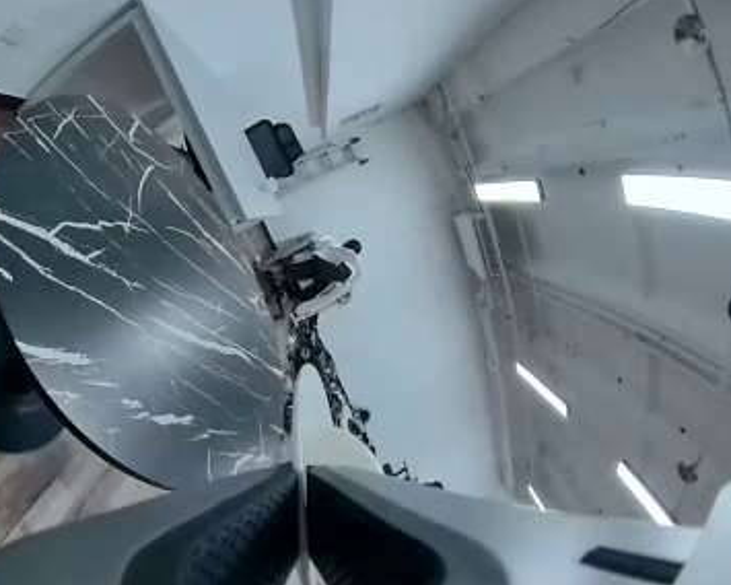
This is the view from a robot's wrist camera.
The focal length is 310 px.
Query: Are the camera and the table @ <128, 312> separated by more than 0.7 meters?
Result: nope
Query: How far into the scene is the spot at pixel <85, 340>, counting from the camera (m)?
Result: approximately 0.24 meters
Query: For the spot at pixel <353, 270> and the spot at pixel <400, 268>, whose distance to the camera is larger?
Result: the spot at pixel <400, 268>
